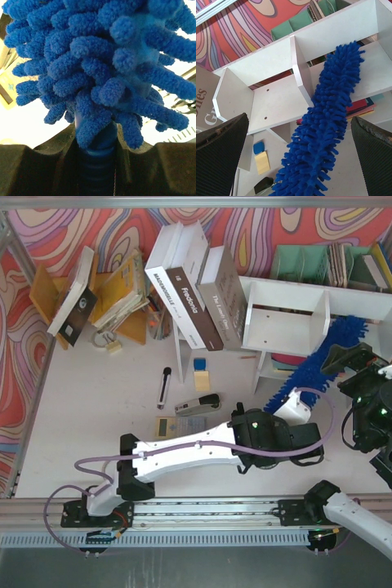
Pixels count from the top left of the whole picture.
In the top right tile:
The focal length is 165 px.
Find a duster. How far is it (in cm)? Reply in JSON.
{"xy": [331, 122], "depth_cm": 27.4}
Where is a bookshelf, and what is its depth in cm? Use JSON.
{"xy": [272, 60], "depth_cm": 41.3}
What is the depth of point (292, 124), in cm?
51.9
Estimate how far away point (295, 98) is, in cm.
40.9
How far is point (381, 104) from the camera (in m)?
0.44
